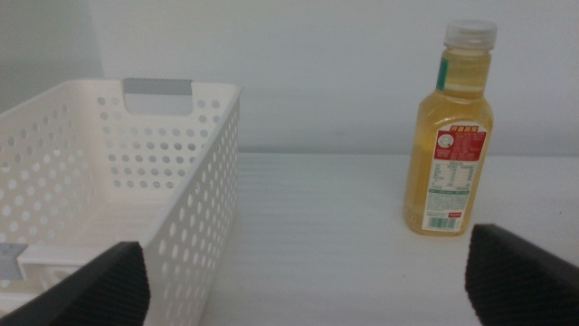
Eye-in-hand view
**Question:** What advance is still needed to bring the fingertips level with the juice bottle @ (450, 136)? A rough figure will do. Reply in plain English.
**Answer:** Moving straight along its axis, the tool tip reaches the level of the juice bottle @ (450, 136) after 24 centimeters.

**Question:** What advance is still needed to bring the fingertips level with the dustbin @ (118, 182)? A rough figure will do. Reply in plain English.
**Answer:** Moving straight along its axis, the tool tip reaches the level of the dustbin @ (118, 182) after 32 centimeters.

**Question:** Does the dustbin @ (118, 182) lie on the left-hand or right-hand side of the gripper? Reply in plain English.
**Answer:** To bring the tool in line with the dustbin @ (118, 182), nudge it left.

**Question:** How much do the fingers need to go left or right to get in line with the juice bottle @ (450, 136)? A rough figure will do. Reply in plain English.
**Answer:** The sideways correction needed to align the end effector with the juice bottle @ (450, 136) is 14 centimeters right.

